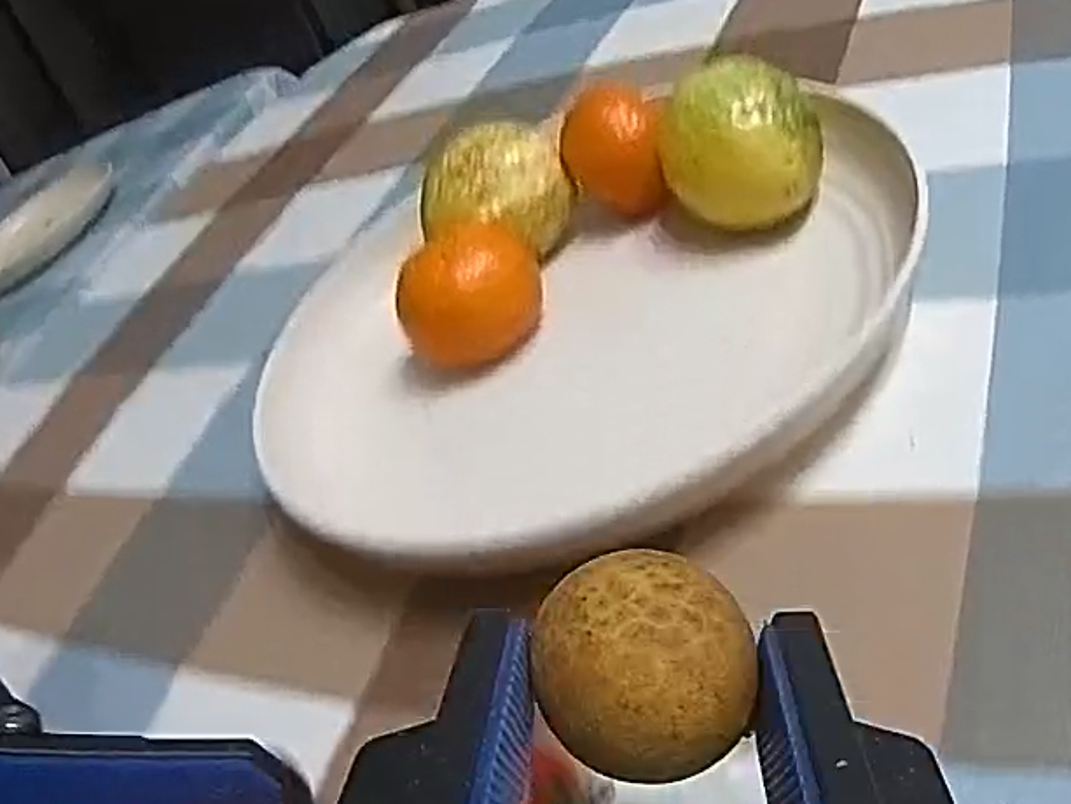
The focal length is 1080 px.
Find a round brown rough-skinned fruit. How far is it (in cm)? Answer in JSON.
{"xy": [642, 663], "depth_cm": 11.4}
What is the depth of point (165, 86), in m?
2.77
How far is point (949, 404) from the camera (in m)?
0.25
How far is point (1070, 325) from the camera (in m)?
0.26
